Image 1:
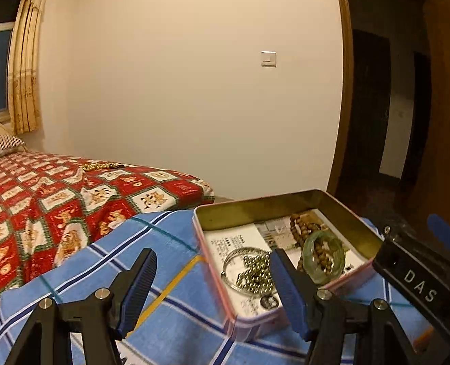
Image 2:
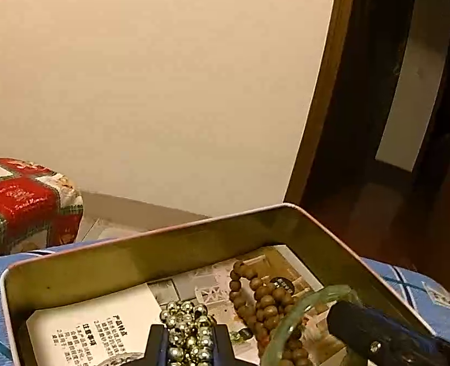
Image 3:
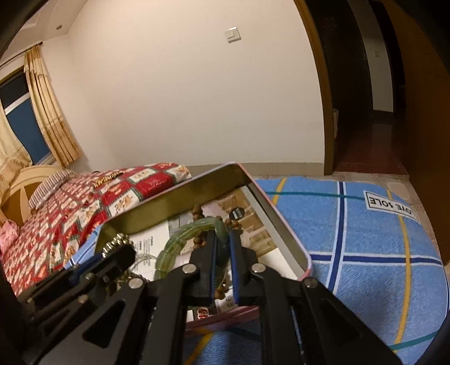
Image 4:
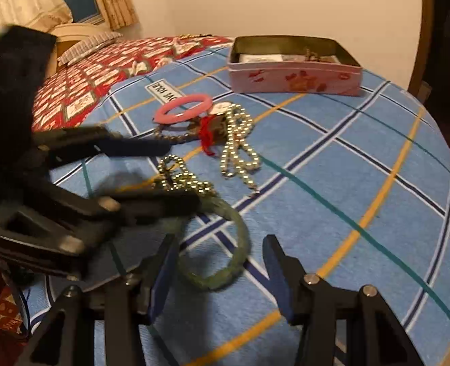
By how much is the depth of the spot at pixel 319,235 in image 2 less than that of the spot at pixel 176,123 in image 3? 108.4 centimeters
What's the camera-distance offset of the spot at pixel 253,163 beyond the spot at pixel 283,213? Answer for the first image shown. 101.3 centimeters
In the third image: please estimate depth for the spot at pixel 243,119 109.5 centimeters
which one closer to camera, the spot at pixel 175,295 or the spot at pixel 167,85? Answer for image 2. the spot at pixel 175,295
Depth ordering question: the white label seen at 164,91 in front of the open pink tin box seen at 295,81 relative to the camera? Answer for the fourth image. nope
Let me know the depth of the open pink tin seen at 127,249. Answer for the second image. 17.7 centimeters
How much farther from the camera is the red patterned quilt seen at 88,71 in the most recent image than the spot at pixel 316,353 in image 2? 50.6 centimeters
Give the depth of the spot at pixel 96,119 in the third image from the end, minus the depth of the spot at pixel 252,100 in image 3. 20.1 centimeters
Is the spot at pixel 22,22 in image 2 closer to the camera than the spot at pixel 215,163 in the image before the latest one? yep
